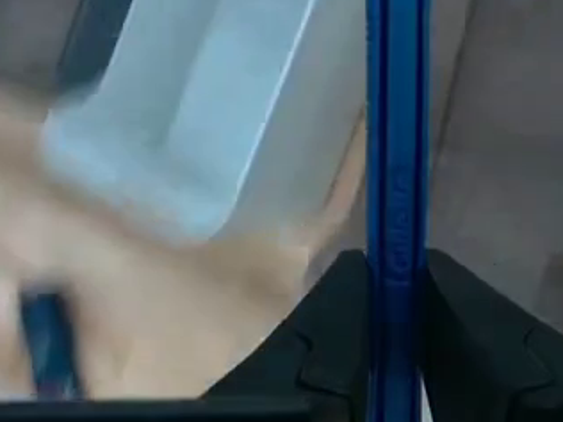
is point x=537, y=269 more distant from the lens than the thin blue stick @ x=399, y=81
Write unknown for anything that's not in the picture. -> yes
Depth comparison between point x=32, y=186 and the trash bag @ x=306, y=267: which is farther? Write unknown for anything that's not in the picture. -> unknown
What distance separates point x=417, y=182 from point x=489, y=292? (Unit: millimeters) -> 20
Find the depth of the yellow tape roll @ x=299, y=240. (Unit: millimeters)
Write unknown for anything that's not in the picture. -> unknown
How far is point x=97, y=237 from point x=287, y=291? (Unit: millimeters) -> 153
